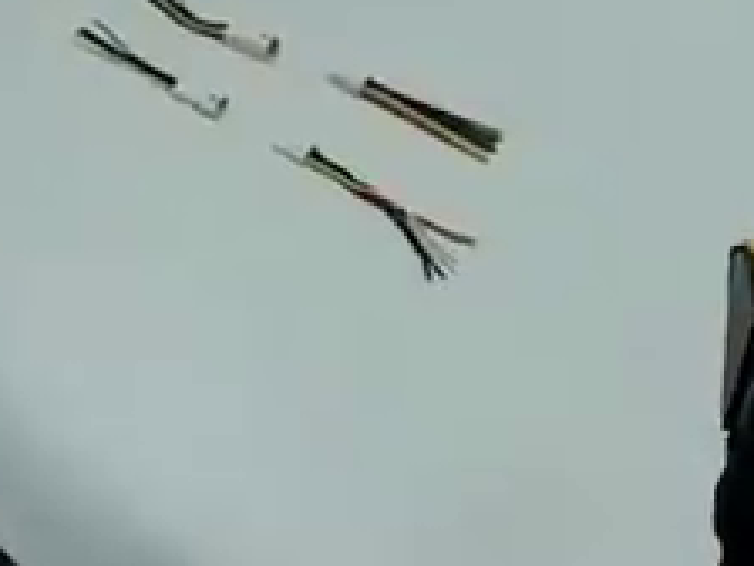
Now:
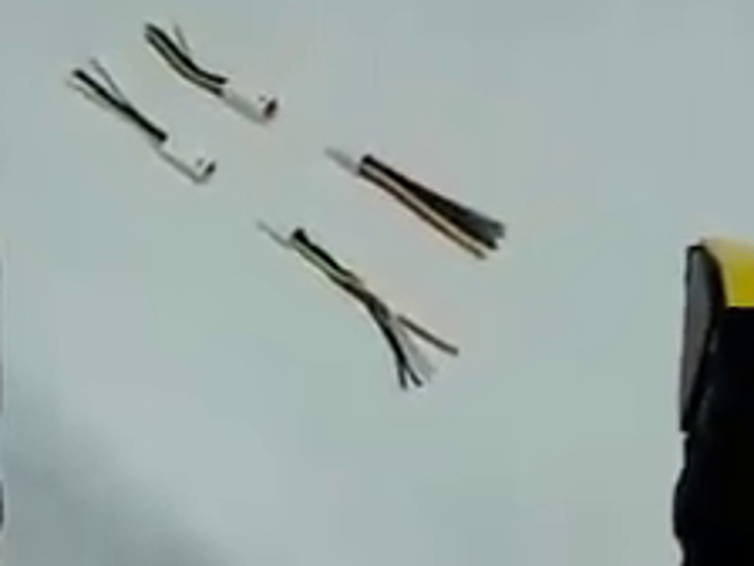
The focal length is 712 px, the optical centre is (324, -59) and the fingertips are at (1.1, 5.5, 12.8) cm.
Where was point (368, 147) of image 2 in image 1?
[369, 73]
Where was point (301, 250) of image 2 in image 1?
[316, 167]
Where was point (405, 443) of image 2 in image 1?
[430, 333]
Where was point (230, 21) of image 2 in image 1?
out of view
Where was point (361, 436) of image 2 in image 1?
[394, 327]
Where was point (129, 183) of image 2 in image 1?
[142, 124]
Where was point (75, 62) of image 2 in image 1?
[79, 22]
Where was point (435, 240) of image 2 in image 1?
[440, 149]
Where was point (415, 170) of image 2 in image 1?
[412, 91]
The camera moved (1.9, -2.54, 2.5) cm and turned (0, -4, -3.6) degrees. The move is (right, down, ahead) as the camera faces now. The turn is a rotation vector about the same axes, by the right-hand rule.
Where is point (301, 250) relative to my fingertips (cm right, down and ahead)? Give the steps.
Same point in image 1: (316, 167)
Lens distortion: too large to triangulate
Depth ≈ 25.4 cm
Right of the camera ≈ -0.9 cm
Down from the camera ≈ 11.8 cm
From the fingertips = (right, down, depth) − fingertips = (-0.9, 11.8, 25.4) − (1.1, 5.5, 12.8) = (-2.0, 6.3, 12.6) cm
Between the fingers? no
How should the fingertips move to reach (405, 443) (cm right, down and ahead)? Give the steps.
Same point in image 1: (430, 333)
Lens distortion: too large to triangulate
Depth ≈ 18.7 cm
Right of the camera ≈ 2.6 cm
Down from the camera ≈ 16.2 cm
From the fingertips = (right, down, depth) − fingertips = (2.6, 16.2, 18.7) − (1.1, 5.5, 12.8) = (1.5, 10.7, 5.9) cm
Between the fingers? no
